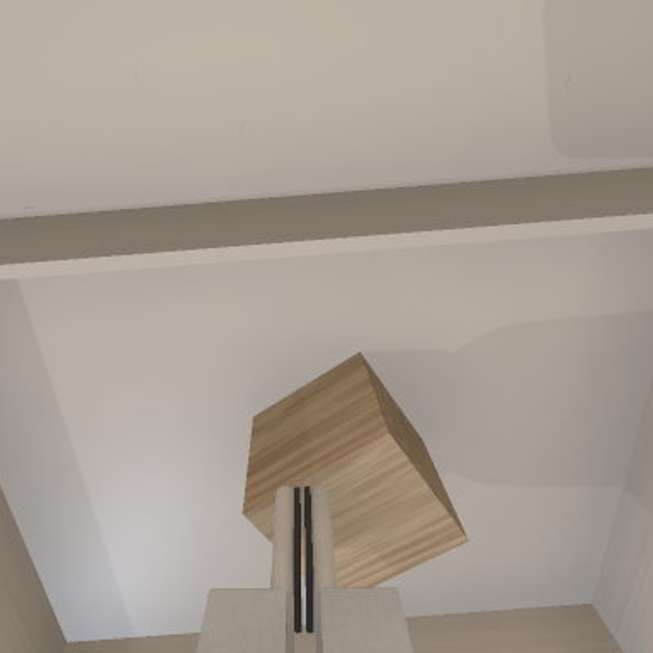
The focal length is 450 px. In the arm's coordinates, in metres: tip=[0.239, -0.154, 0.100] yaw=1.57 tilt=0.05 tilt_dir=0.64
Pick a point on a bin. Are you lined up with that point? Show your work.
Bin: pixel (155, 383)
Going straight down, the gripper lands at: (302, 510)
Offset right in the picture ≈ -0.051 m
Offset up in the picture ≈ 0.015 m
Picture right, in the arm's axes = (cos(yaw), sin(yaw)) = (cos(1.57), sin(1.57)) = (0.001, 1.000)
Picture up, in the arm's axes = (-sin(yaw), cos(yaw)) = (-1.000, 0.001)
Move = offset right * picture right + offset up * picture up = -0.051 * (0.001, 1.000) + 0.015 * (-1.000, 0.001) = (-0.015, -0.051) m
New position = tip + move = (0.239, -0.154) + (-0.015, -0.051) = (0.224, -0.205) m
Distance to move = sqrt((-0.015)^2 + (-0.051)^2) = 0.053 m
Lined up (within 0.02 m)? 0.053 >= 0.02, so no
